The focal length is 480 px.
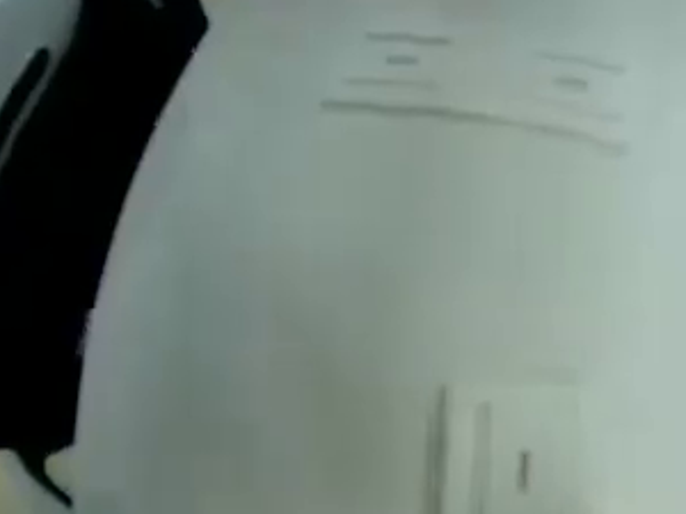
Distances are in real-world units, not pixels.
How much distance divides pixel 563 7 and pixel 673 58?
0.04 m

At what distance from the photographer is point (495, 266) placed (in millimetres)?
130

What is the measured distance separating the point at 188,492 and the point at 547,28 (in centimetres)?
19.9

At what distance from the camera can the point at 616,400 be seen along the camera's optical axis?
4.33 inches

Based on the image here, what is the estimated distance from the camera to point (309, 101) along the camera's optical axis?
0.17m

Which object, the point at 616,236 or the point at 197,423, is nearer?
the point at 616,236

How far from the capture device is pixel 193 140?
176 mm

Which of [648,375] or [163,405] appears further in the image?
[163,405]

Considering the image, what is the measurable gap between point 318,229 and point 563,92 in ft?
0.29

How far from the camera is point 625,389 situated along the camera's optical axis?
0.11m

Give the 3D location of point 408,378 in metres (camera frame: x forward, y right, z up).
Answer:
(0.129, 0.018, -0.033)

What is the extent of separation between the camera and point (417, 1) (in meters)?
0.17

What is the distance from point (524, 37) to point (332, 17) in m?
0.07

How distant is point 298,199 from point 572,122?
0.295 feet

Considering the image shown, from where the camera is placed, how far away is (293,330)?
14.3cm

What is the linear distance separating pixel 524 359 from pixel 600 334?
0.074 ft

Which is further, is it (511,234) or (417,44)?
(417,44)

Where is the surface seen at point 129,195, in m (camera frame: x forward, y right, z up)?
(0.180, -0.088, 0.027)

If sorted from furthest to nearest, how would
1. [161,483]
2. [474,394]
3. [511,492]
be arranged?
1. [161,483]
2. [474,394]
3. [511,492]

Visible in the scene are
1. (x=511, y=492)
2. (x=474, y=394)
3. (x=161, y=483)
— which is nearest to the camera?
(x=511, y=492)

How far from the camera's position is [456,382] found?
12.3 cm

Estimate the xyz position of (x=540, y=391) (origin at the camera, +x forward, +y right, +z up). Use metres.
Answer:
(0.116, 0.052, -0.036)

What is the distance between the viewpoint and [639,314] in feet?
0.38
